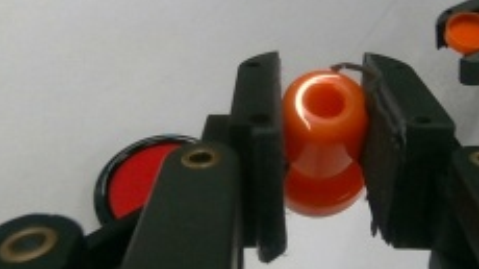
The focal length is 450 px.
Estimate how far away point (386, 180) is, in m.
0.09
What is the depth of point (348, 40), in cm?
34.4
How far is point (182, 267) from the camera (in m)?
0.05
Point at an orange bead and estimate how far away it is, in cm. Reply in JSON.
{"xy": [323, 101], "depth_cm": 9.6}
